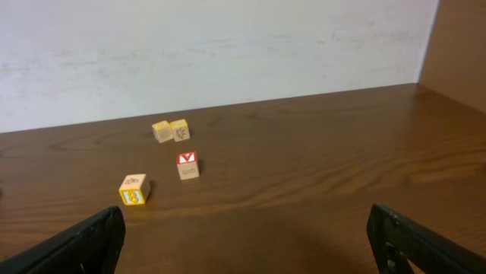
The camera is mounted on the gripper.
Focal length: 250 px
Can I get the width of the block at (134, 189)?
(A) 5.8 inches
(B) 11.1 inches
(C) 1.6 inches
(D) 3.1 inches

(C)

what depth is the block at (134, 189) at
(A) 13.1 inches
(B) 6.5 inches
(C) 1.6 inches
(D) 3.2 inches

(A)

